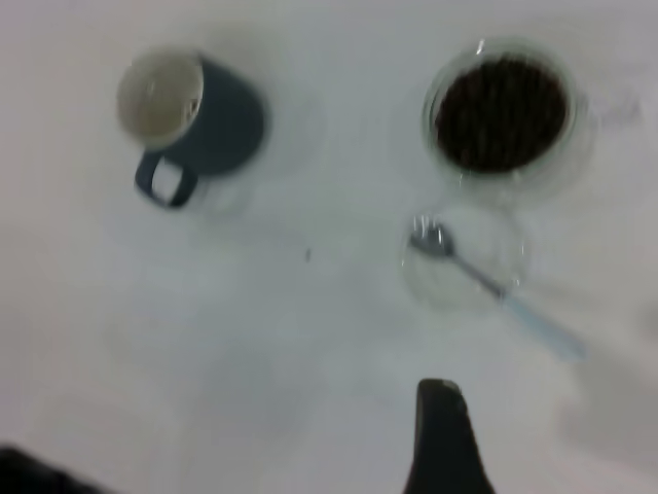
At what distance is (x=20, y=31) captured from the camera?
64.0 cm

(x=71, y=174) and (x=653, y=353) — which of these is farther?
(x=71, y=174)

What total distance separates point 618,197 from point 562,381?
4.93 inches

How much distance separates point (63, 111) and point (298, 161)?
0.258 metres

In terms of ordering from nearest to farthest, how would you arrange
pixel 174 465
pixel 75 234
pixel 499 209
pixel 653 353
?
pixel 653 353 → pixel 499 209 → pixel 174 465 → pixel 75 234

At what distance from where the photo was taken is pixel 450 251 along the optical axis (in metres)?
0.447

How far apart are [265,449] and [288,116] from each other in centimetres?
26.4

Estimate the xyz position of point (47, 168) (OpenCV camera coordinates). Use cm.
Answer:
(-26.3, -8.0, 60.2)

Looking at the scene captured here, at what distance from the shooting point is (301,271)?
0.489 m

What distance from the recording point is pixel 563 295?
41.7cm

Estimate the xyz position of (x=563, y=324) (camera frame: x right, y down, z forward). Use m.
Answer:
(0.158, 0.048, 0.415)

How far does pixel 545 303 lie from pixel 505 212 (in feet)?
0.220

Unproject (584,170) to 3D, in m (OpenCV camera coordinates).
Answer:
(0.173, -0.055, 0.419)

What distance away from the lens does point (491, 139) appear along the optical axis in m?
0.386

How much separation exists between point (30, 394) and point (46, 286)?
3.91 inches

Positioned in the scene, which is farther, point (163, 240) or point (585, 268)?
point (163, 240)

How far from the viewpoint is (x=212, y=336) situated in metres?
0.514

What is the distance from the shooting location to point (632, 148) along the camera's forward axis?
16.08 inches

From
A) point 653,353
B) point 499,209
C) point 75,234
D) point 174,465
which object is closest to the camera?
point 653,353

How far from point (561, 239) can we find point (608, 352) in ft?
0.256

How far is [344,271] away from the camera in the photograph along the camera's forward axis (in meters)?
0.476

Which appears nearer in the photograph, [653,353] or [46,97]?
[653,353]

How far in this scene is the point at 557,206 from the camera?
16.66 inches
